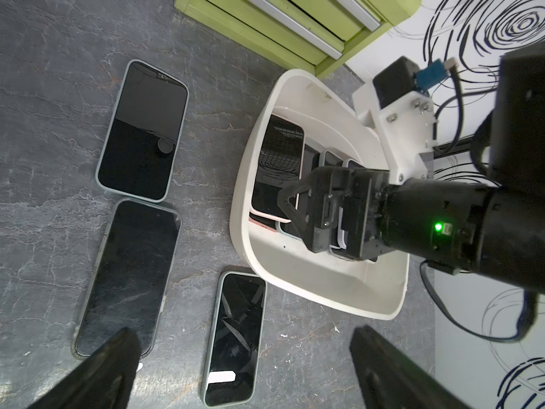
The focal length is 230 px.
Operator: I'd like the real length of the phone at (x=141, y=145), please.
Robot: 15.3 centimetres
